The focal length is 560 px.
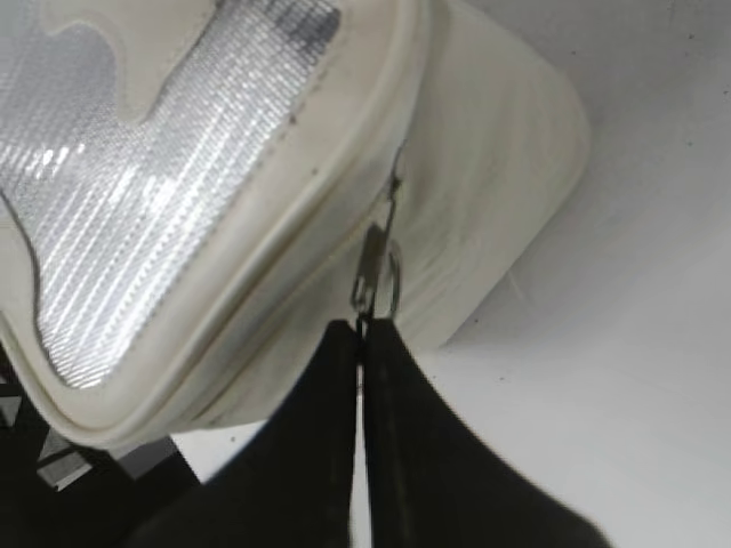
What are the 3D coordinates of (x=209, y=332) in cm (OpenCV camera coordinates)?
(-3.2, 1.6, 11.5)

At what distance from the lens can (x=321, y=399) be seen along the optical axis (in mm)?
87

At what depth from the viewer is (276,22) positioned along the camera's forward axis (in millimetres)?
115

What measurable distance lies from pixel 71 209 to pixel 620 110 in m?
0.190

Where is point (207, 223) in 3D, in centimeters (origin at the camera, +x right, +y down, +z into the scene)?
(-3.4, -0.6, 11.8)

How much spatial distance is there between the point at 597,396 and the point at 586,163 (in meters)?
0.089

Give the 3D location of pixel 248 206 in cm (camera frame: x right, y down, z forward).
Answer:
(-2.3, -0.9, 11.0)

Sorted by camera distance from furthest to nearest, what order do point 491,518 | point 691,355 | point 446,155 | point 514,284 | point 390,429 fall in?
1. point 514,284
2. point 691,355
3. point 446,155
4. point 390,429
5. point 491,518

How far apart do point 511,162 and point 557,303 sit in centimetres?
7.9

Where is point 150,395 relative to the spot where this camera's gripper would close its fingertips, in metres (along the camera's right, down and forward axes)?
(-0.046, 0.006, 0.002)

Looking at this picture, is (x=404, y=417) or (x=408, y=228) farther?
(x=408, y=228)

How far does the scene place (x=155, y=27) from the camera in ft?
0.459

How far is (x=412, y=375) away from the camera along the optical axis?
95 millimetres

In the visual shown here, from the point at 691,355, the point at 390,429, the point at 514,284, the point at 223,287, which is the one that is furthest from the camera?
the point at 514,284

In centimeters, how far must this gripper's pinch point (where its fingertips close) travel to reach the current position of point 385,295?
3.0

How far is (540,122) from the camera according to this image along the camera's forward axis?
0.175 meters

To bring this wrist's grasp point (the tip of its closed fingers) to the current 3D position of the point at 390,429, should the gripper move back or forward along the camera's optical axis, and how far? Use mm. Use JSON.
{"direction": "back", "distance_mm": 42}

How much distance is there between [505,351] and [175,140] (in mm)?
158

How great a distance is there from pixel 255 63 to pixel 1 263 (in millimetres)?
112

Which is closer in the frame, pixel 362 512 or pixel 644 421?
pixel 644 421

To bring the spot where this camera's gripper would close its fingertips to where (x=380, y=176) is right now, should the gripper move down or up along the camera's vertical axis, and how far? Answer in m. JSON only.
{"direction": "up", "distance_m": 0.040}

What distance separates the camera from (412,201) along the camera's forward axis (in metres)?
0.130

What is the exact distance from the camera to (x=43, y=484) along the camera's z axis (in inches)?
22.84

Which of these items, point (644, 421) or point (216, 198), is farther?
point (644, 421)

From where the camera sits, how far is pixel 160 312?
12.3 cm

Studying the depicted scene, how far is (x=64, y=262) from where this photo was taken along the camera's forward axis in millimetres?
152

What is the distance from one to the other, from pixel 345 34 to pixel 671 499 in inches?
7.52
